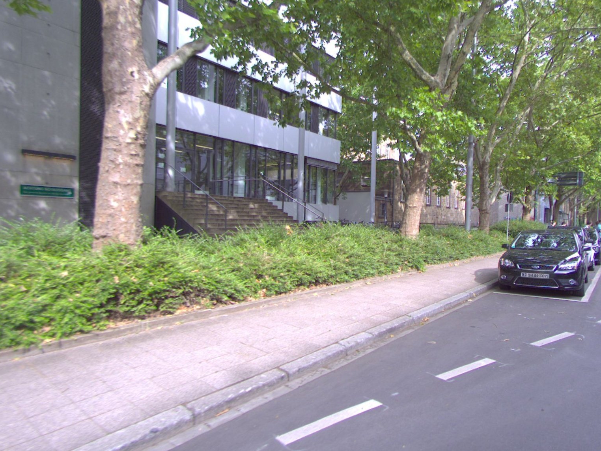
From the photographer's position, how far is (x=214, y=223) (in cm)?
1347

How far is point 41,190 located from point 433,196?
151 ft

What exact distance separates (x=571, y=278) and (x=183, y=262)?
7.67 metres

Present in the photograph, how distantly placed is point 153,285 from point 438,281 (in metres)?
6.69

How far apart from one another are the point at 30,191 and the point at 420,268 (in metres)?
10.7

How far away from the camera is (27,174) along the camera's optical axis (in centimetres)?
1086

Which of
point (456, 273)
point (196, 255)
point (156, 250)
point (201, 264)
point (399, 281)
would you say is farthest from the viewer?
point (456, 273)

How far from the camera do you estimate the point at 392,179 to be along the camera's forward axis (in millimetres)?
41462

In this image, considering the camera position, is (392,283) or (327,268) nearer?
(327,268)

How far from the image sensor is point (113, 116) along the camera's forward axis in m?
5.05

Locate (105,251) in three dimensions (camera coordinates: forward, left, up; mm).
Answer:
(5102, 2450, -316)

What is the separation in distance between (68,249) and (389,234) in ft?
30.0

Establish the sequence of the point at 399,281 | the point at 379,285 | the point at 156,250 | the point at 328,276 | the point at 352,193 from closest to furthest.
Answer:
1. the point at 156,250
2. the point at 328,276
3. the point at 379,285
4. the point at 399,281
5. the point at 352,193

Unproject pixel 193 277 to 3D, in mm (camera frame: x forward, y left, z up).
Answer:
(5493, 1458, -682)

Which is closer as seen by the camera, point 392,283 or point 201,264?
point 201,264

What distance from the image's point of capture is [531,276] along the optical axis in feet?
28.1

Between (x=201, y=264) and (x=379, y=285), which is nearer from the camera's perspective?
(x=201, y=264)

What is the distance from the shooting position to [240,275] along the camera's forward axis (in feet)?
22.0

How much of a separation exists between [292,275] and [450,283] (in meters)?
4.25

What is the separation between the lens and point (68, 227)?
570 centimetres

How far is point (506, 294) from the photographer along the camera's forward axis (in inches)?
320

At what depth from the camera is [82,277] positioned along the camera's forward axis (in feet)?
15.1

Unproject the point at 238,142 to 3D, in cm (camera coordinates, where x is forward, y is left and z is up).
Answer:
(2323, 357, 470)
